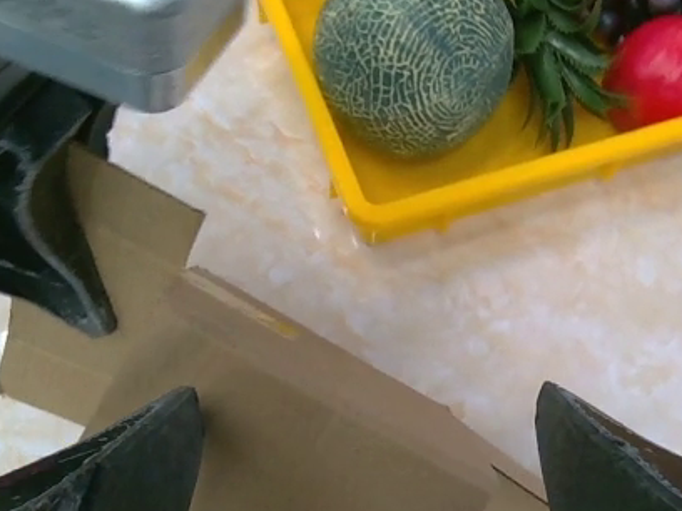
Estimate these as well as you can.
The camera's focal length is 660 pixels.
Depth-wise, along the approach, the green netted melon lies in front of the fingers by 25 cm.
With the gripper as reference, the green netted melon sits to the right.
